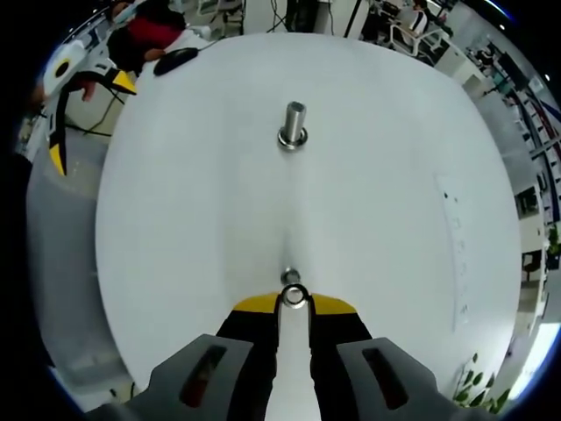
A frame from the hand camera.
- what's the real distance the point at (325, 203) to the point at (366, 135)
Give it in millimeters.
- 130mm
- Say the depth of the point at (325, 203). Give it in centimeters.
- 21.2cm
